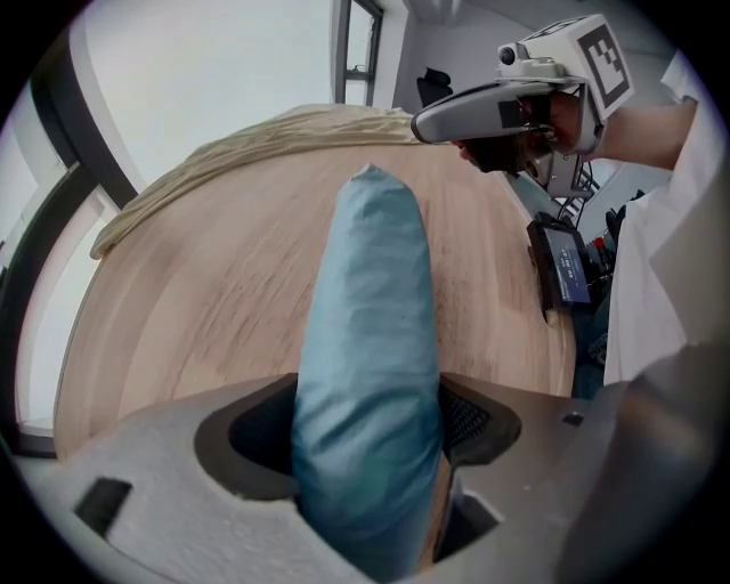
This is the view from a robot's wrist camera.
The point at [464, 222] is how far from the camera? Use millimeters. A rough figure will do. Use a full sentence.
=> The point at [464, 222] appears at a camera distance of 190 mm.
I'd like to know the distance between the folded umbrella at [371, 307] and the point at [467, 365]. Use millimeters. A rough figure will do. Reply in plain English.
=> Straight-line distance, the folded umbrella at [371, 307] to the point at [467, 365]: 99 mm.
Work out how far the point at [357, 332] is from the point at [216, 381]. Use millimeters. A rough figure will do. Use a full sentence.
=> The distance separating the point at [357, 332] and the point at [216, 381] is roughly 111 mm.
Which would the camera see as farther away: the point at [516, 361] or the folded umbrella at [371, 307]? Use a full sentence.
=> Comparing the folded umbrella at [371, 307] and the point at [516, 361], the more distant object is the point at [516, 361].
